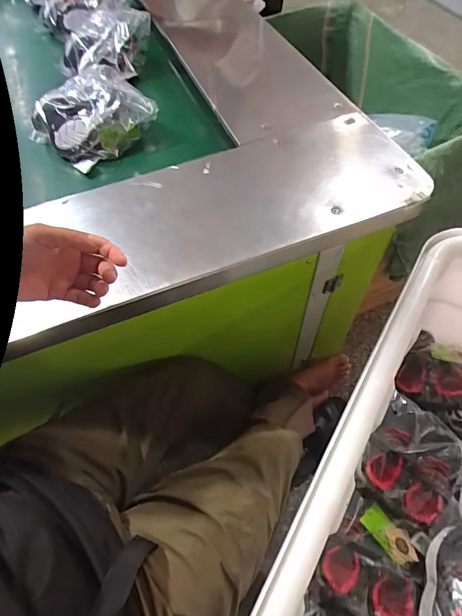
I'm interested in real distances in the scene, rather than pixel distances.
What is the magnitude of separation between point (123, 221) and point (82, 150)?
0.21 meters

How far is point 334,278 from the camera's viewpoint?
0.71 meters

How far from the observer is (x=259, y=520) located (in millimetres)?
524

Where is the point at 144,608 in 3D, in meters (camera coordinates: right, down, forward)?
(-0.091, 0.319, 0.404)

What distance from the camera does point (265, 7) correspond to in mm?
1134

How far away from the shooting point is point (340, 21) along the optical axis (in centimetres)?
117.2

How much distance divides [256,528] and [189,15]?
1360mm

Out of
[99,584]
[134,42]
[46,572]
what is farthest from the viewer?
[134,42]

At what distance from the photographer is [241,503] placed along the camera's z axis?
521 mm

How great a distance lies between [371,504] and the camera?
0.62 m

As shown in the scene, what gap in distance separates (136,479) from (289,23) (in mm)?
1332

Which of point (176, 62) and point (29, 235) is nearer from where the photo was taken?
point (29, 235)

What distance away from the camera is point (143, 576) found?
1.396ft

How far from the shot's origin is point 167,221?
571 mm

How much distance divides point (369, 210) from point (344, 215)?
3.8 centimetres

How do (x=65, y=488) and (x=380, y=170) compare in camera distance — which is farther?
(x=380, y=170)

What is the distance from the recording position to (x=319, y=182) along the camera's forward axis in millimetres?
628

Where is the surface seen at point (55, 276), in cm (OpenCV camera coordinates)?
(-20.2, -3.6, 43.9)

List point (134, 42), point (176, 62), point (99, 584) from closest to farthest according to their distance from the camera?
point (99, 584)
point (134, 42)
point (176, 62)

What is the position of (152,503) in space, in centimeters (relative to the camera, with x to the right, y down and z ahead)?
(-10.8, 26.8, 52.1)

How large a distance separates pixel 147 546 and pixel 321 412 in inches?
28.55

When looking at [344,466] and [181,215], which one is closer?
[344,466]

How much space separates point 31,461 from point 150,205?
40.0cm
